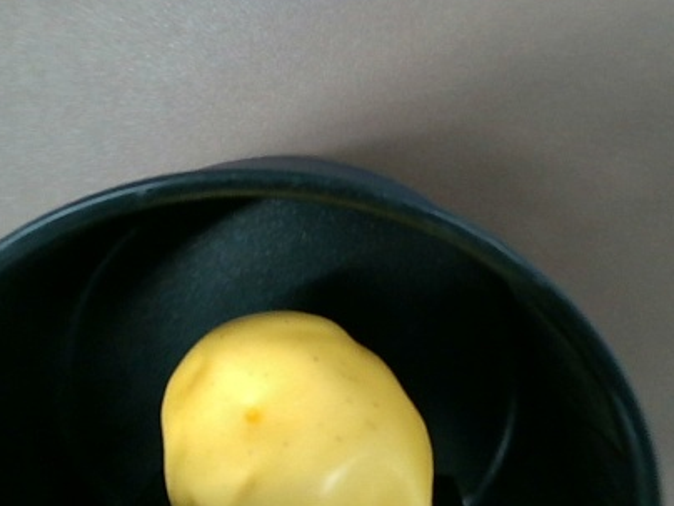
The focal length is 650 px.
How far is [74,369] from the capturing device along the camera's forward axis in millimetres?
197

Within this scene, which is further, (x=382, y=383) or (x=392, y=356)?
(x=392, y=356)

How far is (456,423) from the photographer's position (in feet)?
0.675

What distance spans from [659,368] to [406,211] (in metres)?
0.137

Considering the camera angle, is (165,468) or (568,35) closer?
(165,468)

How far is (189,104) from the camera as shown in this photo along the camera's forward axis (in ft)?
0.645

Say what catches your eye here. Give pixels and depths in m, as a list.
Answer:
- potato [299, 488]: 0.120 m

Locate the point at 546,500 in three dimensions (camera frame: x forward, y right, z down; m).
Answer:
(0.182, 0.060, 0.071)

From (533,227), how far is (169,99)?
0.119 m

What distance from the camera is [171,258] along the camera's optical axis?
193 millimetres

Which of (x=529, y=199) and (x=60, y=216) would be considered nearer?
(x=60, y=216)

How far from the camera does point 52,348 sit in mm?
190

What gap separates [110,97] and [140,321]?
68 millimetres

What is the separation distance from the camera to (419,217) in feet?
0.414

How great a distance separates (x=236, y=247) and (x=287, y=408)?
77mm

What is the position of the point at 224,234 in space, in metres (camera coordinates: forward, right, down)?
(0.192, -0.033, -0.005)

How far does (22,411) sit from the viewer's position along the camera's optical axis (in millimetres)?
180

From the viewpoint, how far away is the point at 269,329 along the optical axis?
0.138 metres
